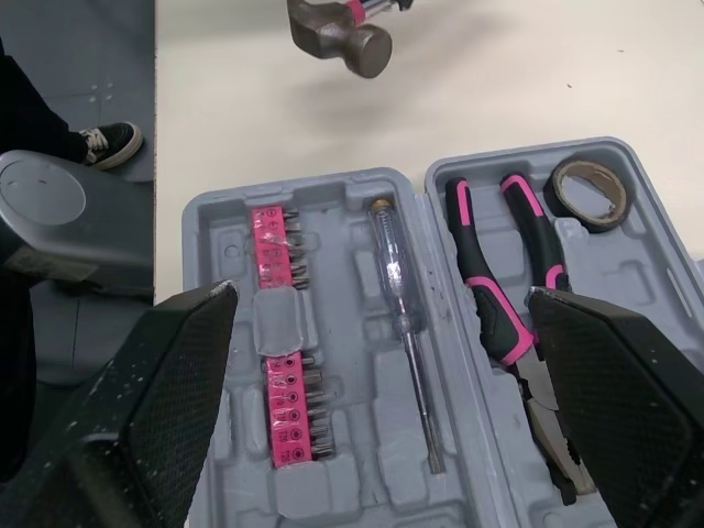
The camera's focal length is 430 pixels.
<question>To set a cup down right next to the dark tape roll, which side of the image should it go on, left or right?</question>
<answer>right</answer>
<question>To set a cup down as far from the dark tape roll as possible, which side of the image should it go on, left or right?</question>
<answer>left</answer>
